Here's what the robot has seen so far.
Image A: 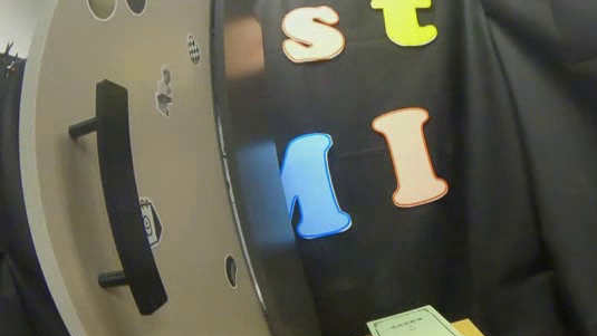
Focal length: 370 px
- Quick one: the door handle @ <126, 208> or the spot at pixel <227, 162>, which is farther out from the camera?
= spot at pixel <227, 162>
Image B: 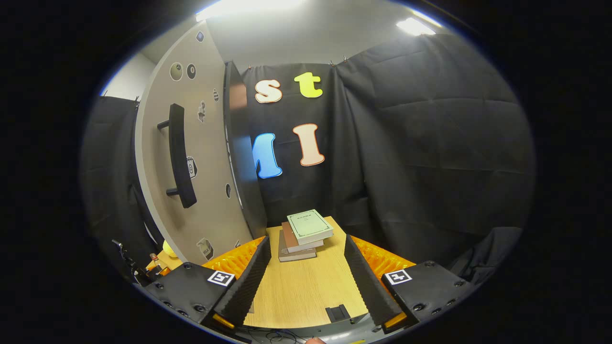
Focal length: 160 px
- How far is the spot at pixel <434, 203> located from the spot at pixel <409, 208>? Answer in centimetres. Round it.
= 15
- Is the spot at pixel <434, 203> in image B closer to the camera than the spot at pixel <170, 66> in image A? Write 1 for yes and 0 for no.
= 0
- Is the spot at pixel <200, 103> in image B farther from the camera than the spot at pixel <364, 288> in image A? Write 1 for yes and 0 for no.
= 0
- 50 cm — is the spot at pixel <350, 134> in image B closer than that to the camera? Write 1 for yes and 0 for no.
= 0
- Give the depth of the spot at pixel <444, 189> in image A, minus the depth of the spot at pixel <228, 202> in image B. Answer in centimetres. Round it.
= 56
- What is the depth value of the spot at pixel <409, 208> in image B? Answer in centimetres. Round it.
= 65
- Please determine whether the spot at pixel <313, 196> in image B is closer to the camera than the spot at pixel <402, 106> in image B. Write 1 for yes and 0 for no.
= 0
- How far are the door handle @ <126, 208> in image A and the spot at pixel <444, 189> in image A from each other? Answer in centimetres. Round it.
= 89
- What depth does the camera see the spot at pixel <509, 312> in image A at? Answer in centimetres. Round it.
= 81
